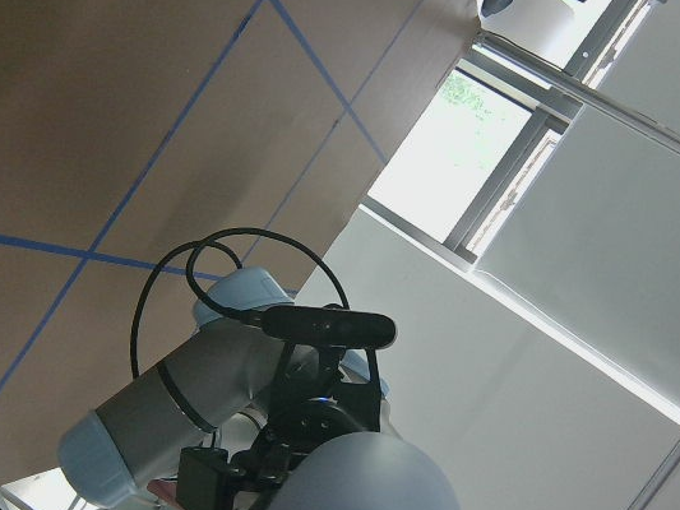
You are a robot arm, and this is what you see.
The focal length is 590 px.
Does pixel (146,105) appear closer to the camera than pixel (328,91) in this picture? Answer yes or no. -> Yes.
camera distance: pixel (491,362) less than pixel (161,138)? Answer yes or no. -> No.
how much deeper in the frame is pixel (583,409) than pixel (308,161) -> About 119.5cm.
